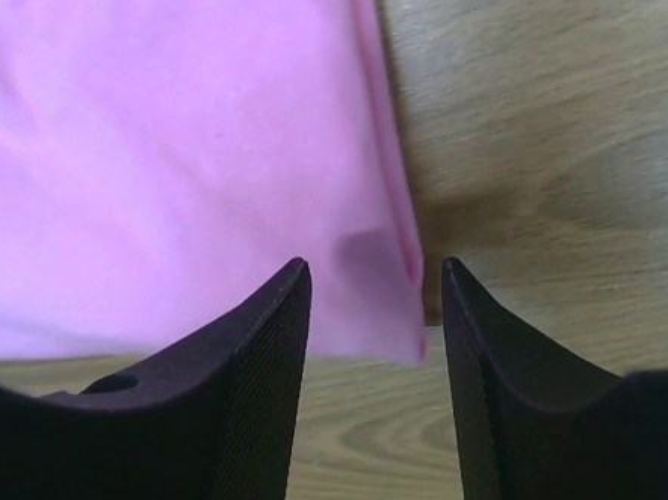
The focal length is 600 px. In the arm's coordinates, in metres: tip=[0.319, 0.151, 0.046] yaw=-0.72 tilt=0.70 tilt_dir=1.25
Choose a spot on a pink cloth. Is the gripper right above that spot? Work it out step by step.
Pink cloth: pixel (153, 115)
Where the gripper would land: (398, 247)
Gap right in the picture ≈ -0.076 m
Gap up in the picture ≈ 0.037 m
Picture right, in the arm's axes = (cos(yaw), sin(yaw)) = (cos(-0.72), sin(-0.72)) = (0.752, -0.659)
Picture up, in the arm's axes = (-sin(yaw), cos(yaw)) = (0.659, 0.752)
Move = gap right · picture right + gap up · picture up = -0.076 · (0.752, -0.659) + 0.037 · (0.659, 0.752) = (-0.033, 0.078) m
Target = tip + move = (0.319, 0.151) + (-0.033, 0.078) = (0.286, 0.229) m
Distance to move = √((-0.033)² + 0.078²) = 0.085 m
Lined up (within 0.02 m)? 0.085 ≥ 0.02, so no
